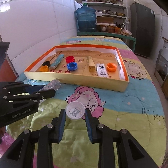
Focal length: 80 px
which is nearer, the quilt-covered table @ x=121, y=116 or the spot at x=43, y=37 the quilt-covered table @ x=121, y=116
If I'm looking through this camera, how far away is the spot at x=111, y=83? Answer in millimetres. about 159 millimetres
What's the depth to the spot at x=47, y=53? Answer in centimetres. about 31.0 centimetres
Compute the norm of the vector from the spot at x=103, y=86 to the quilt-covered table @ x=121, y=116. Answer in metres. about 0.075 metres
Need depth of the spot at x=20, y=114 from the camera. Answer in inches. about 2.8 inches
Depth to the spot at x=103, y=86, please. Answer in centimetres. about 17.1 centimetres
